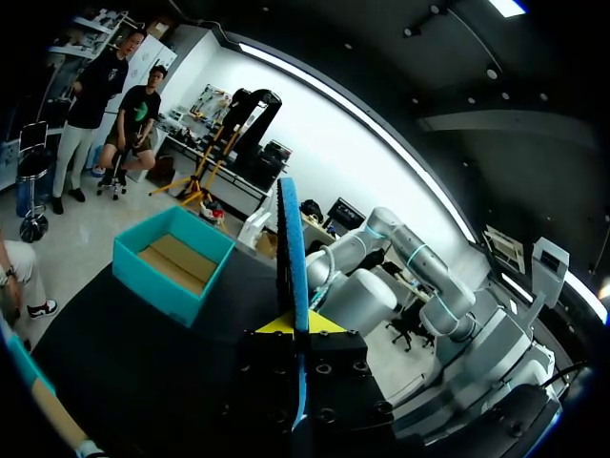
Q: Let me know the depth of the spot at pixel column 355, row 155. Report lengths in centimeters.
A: Depth: 307.2 centimeters.
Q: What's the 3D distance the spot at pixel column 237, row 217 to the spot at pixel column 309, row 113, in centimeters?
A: Looks like 209.0 centimeters.
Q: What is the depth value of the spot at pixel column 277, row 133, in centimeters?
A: 285.6 centimeters, roughly.
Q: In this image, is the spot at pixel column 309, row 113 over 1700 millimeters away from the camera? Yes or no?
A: yes
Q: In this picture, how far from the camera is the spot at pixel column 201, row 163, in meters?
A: It's roughly 2.316 meters from the lens.
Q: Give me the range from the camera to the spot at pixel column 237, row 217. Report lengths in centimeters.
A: Approximately 329.1 centimeters.
